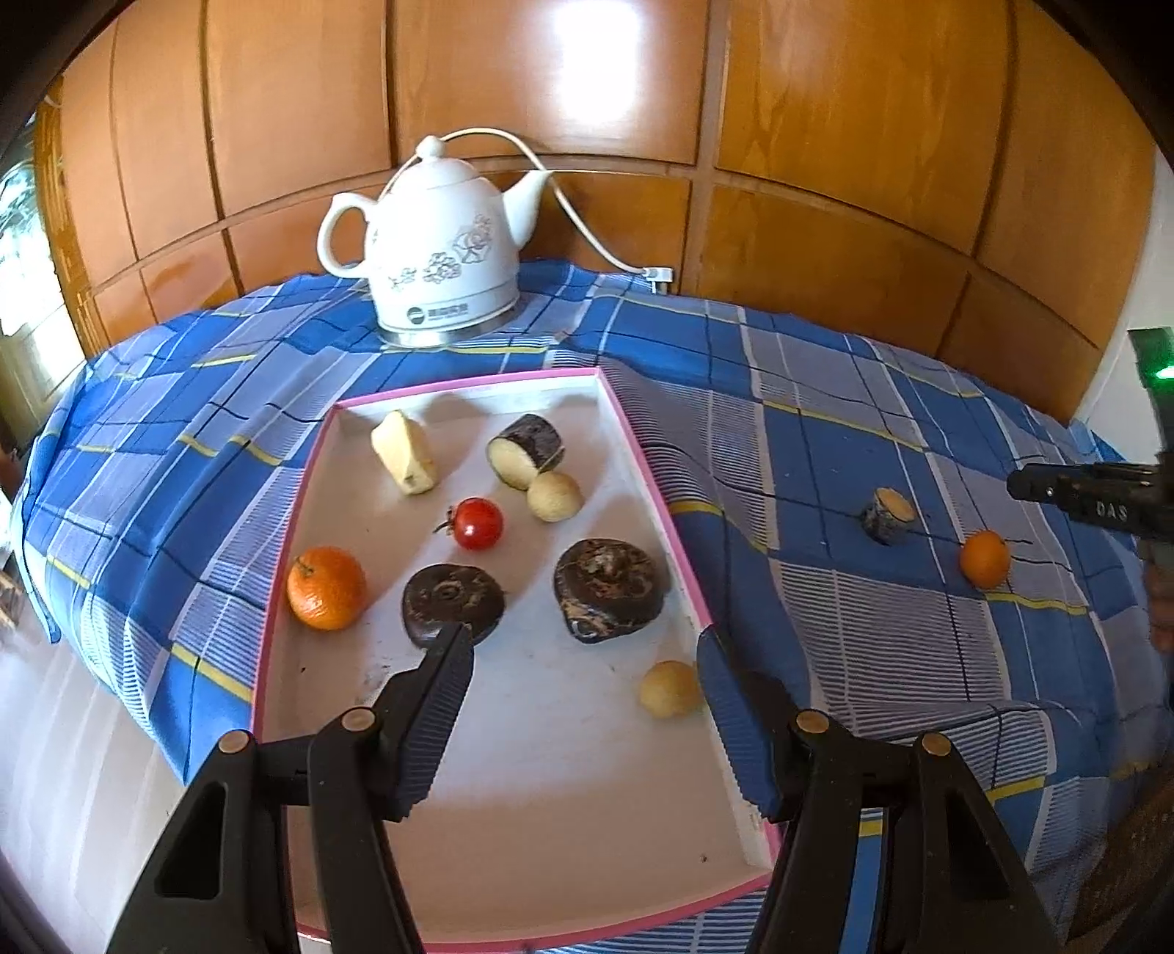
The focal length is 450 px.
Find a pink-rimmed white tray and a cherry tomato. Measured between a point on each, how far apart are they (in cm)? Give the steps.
Pink-rimmed white tray: pixel (577, 816), depth ≈ 14.3 cm
Cherry tomato: pixel (475, 521), depth ≈ 21.1 cm
Gap across the image ≈ 12.1 cm
Depth gap = 21.1 - 14.3 = 6.8 cm
Total distance = sqrt(gap across the image^2 + depth gap^2) = sqrt(12.1^2 + 6.8^2) = 13.9 cm
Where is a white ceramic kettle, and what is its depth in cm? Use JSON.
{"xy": [442, 243], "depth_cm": 31.7}
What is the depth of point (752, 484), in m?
0.27
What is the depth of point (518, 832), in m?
0.14
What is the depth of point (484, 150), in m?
0.40
